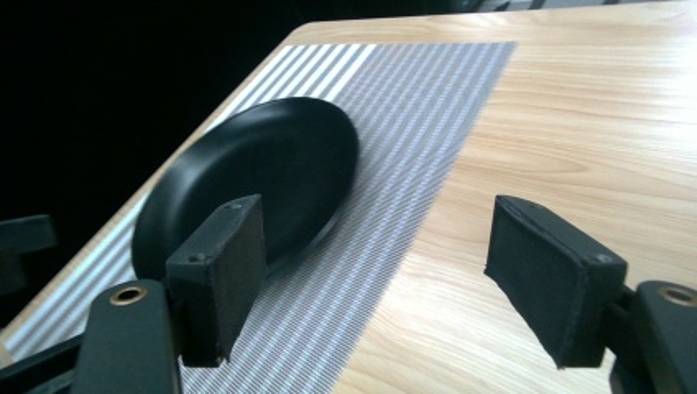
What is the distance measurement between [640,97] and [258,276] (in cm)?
27.8

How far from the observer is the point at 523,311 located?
0.086 m

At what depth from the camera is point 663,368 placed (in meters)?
0.050

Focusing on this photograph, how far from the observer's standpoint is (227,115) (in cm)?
42.8

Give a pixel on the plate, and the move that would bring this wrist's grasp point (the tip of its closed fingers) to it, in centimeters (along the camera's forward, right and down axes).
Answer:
(247, 179), offset (22.0, -10.2, -2.2)

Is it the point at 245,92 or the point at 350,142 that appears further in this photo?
the point at 245,92

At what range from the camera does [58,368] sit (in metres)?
0.059

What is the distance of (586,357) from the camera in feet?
0.234

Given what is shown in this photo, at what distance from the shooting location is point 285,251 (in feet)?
0.864

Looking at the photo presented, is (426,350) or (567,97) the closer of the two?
(426,350)

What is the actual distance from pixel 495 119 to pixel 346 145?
117 millimetres

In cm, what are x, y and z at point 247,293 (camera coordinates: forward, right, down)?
(8.6, -2.4, 2.3)

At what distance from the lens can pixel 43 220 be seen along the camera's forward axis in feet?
0.838

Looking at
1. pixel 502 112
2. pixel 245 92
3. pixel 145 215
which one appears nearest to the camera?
pixel 502 112

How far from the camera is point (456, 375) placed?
18.0 cm

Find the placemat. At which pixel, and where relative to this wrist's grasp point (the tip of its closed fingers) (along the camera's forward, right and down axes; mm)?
(395, 140), offset (186, 31, -53)

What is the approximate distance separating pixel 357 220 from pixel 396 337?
0.291 feet

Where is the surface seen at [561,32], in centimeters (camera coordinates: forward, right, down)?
(30.6, 18.4, -14.2)

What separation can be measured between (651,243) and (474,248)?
0.287ft
